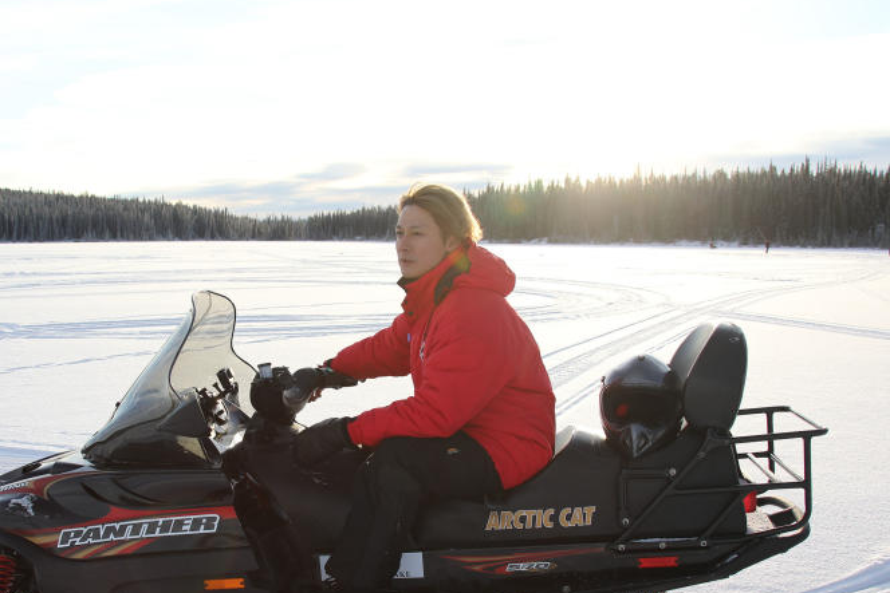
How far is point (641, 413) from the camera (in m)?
2.814
